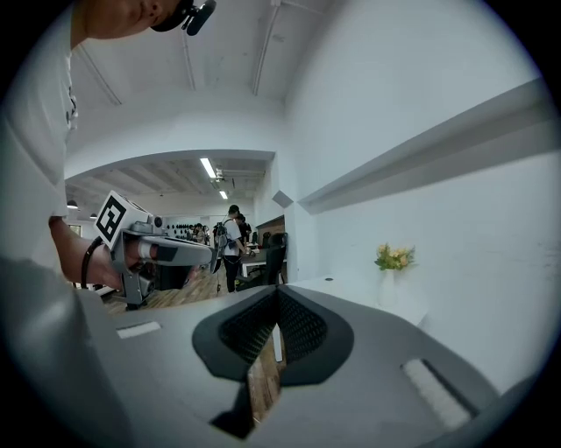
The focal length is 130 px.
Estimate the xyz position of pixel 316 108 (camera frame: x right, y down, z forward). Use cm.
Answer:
(30.3, -94.1, 87.2)

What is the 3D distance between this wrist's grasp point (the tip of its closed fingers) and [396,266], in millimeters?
679

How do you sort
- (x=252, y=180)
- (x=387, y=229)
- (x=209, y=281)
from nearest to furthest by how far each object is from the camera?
(x=387, y=229) < (x=209, y=281) < (x=252, y=180)

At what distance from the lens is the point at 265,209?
377.3 cm

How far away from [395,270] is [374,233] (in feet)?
0.83

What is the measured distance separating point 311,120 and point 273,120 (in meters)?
0.84

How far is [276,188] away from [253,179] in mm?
3039

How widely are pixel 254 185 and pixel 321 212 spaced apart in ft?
13.14

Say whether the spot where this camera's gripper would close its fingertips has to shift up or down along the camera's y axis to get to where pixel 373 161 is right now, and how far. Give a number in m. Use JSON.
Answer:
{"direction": "up", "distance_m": 0.350}

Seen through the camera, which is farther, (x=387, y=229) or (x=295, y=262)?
(x=295, y=262)

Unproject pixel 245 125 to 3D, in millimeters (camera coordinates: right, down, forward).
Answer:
(-442, -1249, 1448)

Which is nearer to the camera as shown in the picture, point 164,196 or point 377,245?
point 377,245

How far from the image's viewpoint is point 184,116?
49.22 inches

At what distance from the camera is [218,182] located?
404.9cm

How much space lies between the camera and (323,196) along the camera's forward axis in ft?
3.95

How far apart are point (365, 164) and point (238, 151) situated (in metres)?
1.43

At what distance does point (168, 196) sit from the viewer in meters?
4.65

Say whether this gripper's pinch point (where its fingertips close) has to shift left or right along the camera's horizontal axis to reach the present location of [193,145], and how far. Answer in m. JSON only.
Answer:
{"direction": "left", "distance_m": 1.031}

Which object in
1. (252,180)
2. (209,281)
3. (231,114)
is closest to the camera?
(231,114)

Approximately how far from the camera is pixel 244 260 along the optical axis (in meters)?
2.11

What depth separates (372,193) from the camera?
2.287 ft

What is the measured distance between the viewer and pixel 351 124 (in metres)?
0.58

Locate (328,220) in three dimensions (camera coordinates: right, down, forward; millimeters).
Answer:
(437, -13, 1160)

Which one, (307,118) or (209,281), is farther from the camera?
(209,281)

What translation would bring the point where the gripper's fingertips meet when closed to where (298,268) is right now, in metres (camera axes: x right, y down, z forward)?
(0.207, 0.451, 1.290)

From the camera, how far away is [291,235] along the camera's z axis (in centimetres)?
156.8

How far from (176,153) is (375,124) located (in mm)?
1953
